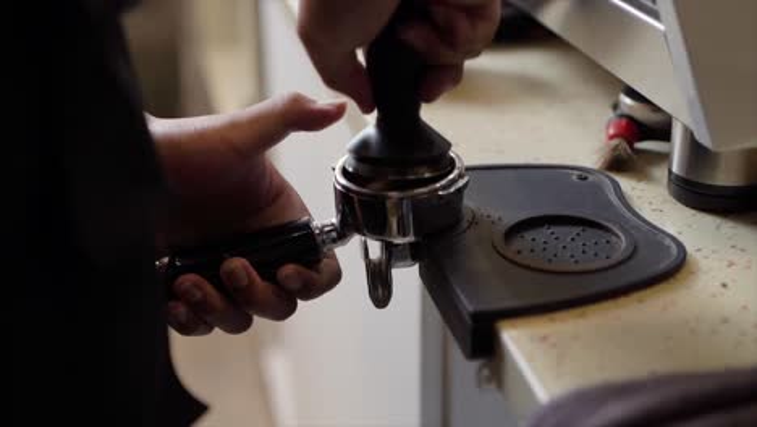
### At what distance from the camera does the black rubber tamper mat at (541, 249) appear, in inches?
30.2 inches

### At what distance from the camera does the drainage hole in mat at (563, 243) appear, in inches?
30.4 inches

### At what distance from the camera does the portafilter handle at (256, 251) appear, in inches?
31.8 inches

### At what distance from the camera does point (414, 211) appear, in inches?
30.3 inches

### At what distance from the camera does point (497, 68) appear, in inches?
42.1 inches

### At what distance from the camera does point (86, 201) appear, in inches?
24.0 inches

